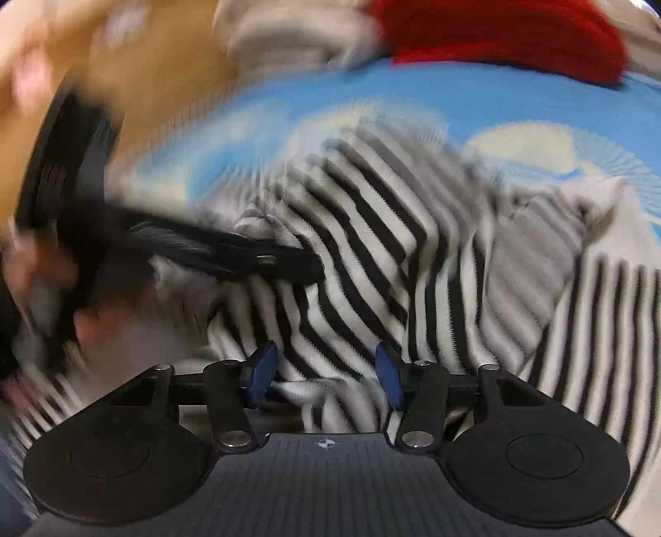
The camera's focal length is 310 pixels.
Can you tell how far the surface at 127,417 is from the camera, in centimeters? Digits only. 5.5
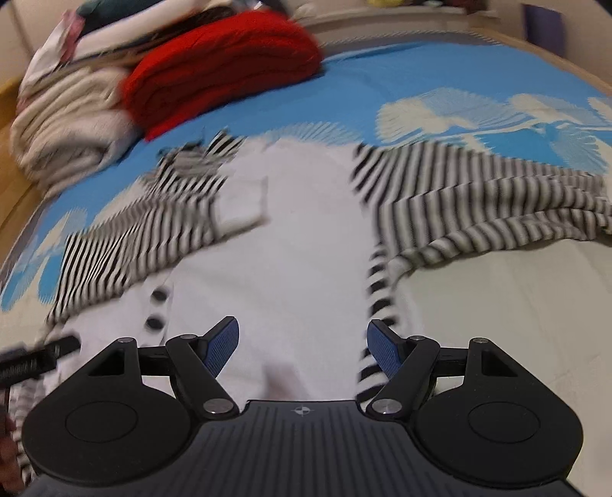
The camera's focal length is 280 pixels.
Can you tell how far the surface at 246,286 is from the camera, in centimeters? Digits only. 25.7
